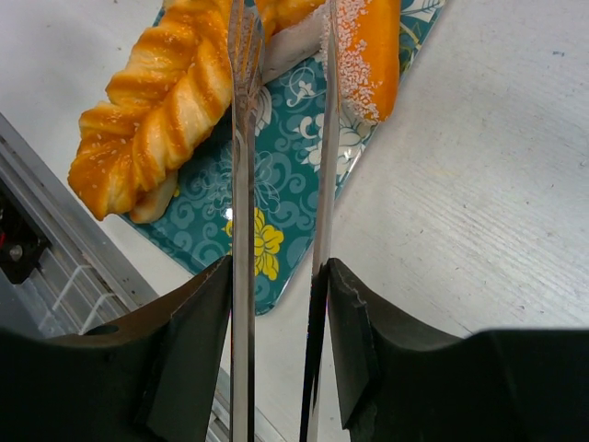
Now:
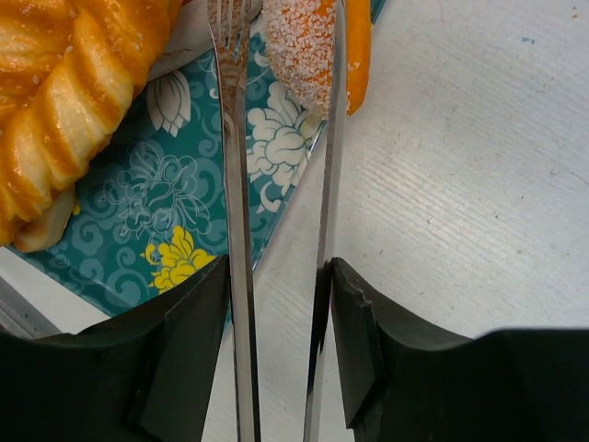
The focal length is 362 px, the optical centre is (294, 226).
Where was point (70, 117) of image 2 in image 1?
[187, 112]
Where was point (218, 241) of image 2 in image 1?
[284, 219]
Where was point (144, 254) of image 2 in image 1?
[224, 228]
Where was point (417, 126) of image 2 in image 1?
[457, 126]
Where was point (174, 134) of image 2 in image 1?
[256, 134]
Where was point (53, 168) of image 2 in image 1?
[171, 150]
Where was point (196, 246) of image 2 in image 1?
[266, 222]
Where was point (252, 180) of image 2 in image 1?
[316, 171]
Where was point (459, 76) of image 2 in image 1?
[495, 85]
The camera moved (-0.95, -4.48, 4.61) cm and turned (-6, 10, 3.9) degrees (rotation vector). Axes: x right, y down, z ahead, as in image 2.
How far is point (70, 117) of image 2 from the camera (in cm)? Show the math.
Same point in image 1: (187, 112)
Lens distortion: small
With the camera's turn undone = (187, 112) rotated by (6, -10, -3.9) degrees = (98, 69)
Disparity in y = 69 - 117 = -48 px
Pixels from centre = 69 - 226 = -157 px
Depth = (focal length × move down - pixels from centre × move ahead) / disparity = (362 × (-4.48) - (-157) × 4.61) / (-48) = (-1621.76 - (-723.77)) / (-48) = -897.99 / (-48) = 18.7 cm
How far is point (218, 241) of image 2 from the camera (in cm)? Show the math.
Same point in image 1: (284, 219)
Lens distortion: small
With the camera's turn undone = (284, 219) rotated by (6, -10, -3.9) degrees = (218, 183)
Disparity in y = 183 - 241 = -58 px
Pixels from centre = 183 - 226 = -43 px
Depth = (focal length × move down - pixels from centre × move ahead) / disparity = (362 × (-4.48) - (-43) × 4.61) / (-58) = (-1621.76 - (-198.23)) / (-58) = -1423.53 / (-58) = 24.5 cm
